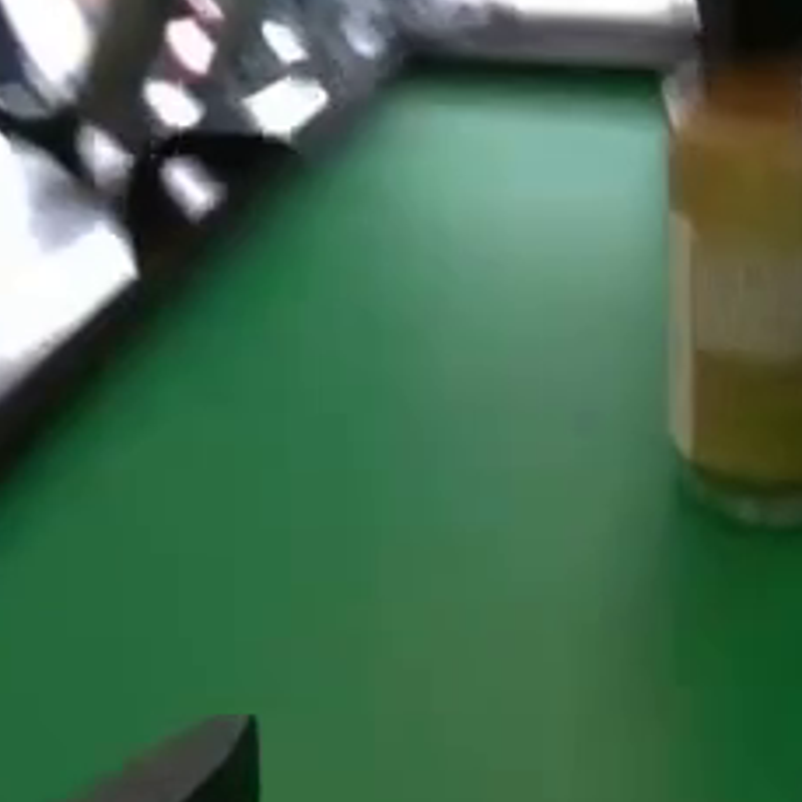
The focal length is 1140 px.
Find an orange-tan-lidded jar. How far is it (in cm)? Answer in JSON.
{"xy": [786, 124], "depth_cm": 27.2}
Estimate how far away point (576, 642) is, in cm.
30.3
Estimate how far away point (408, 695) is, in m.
0.293
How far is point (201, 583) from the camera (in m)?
0.330
